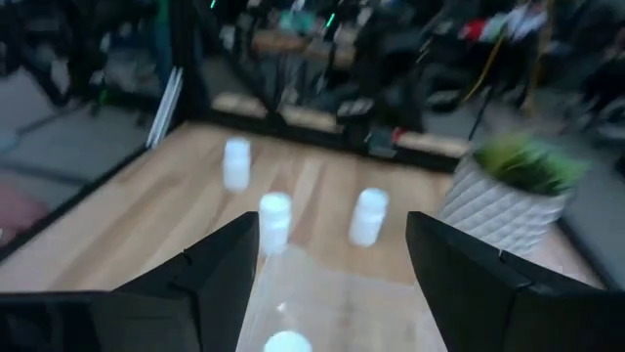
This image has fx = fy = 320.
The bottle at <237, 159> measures 41 mm across.
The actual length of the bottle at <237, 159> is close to 84 mm.
